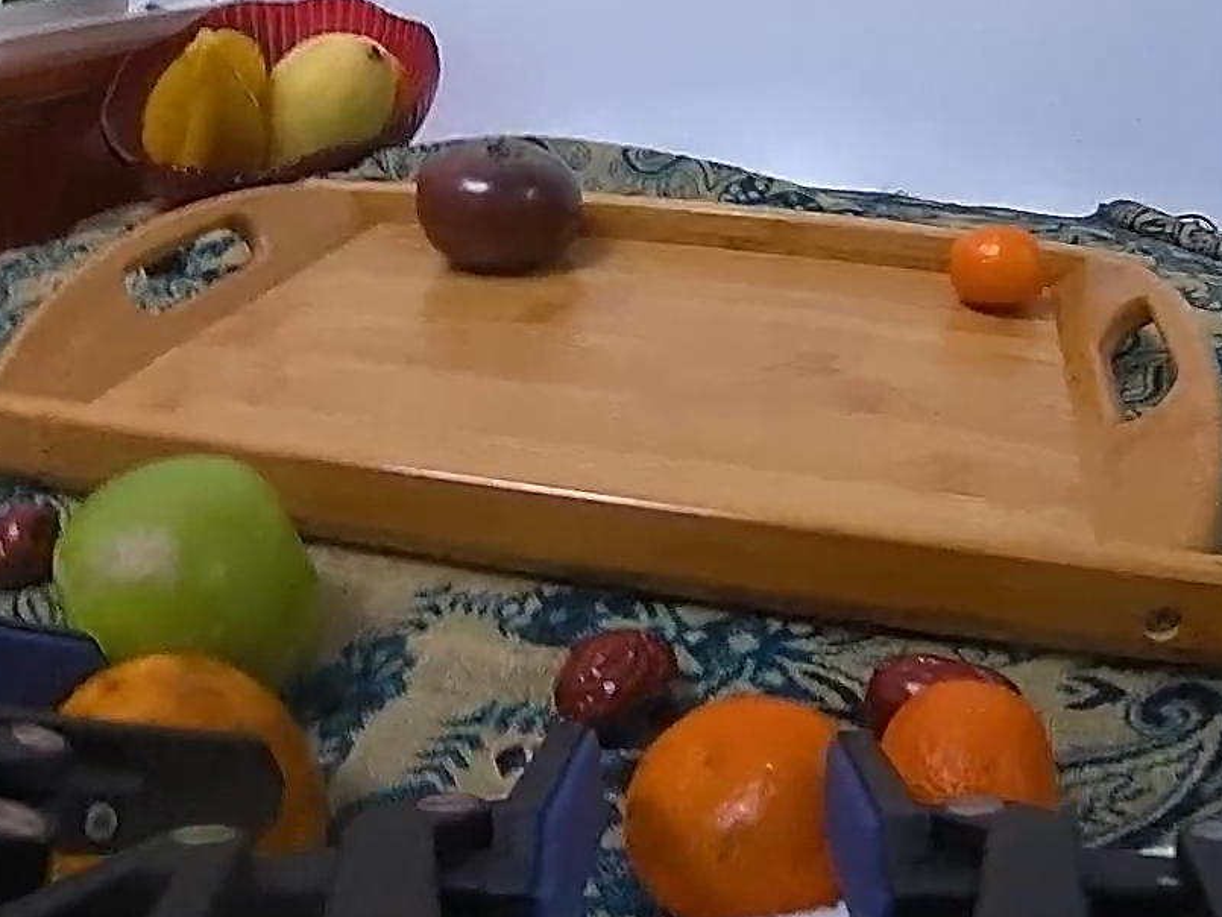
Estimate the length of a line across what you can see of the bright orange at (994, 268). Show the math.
True size ≈ 3.7 cm
Edges: (949, 268), (1046, 268)
Apparent size = 1046 − 949 = 97 px
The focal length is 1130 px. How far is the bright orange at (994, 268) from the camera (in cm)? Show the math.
Depth = focal length × true size ÷ apparent size = 1130 × 3.7 ÷ 97 = 43.1 cm
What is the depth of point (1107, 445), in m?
0.304
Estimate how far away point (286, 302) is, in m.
0.404
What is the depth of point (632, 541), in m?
0.251
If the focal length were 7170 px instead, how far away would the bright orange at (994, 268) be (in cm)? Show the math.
Depth = focal length × true size ÷ apparent size = 7170 × 3.7 ÷ 97 = 273.5 cm
